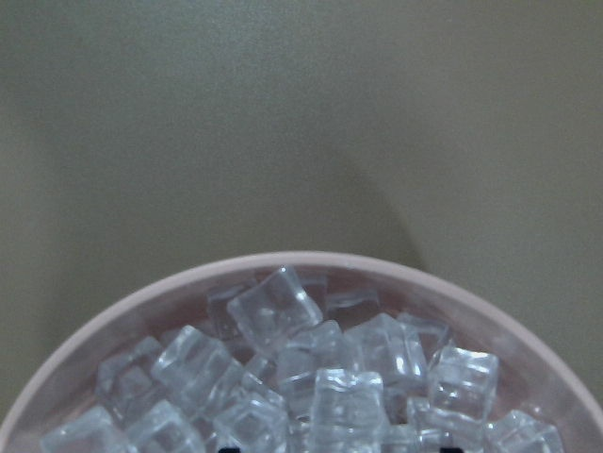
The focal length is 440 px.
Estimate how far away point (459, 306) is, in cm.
17.5
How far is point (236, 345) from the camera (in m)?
0.160
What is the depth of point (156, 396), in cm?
15.7
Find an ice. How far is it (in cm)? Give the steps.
Position in the image: (270, 311)
Endpoints: (242, 334), (305, 292)
Size in the image = sqrt((305 - 242)**2 + (334 - 292)**2) = 76 px
True size ~ 2.7 cm
Distance = focal length * true size / size in the image = 440 * 2.7 / 76 = 15.6 cm
